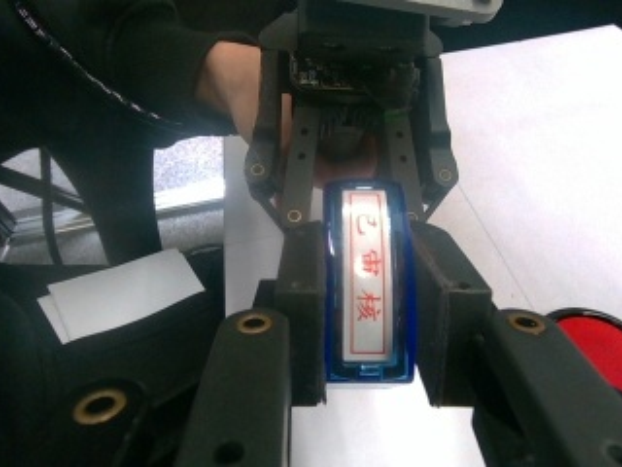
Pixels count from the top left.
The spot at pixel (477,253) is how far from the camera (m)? 0.304 meters.
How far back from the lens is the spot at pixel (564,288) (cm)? 27.6 centimeters.
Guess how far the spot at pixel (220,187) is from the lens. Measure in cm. 151.7 centimeters.
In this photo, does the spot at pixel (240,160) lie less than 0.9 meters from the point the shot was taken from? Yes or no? Yes.
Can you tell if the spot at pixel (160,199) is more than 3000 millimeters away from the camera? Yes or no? No.
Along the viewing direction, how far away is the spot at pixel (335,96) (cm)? 16.3 centimeters.
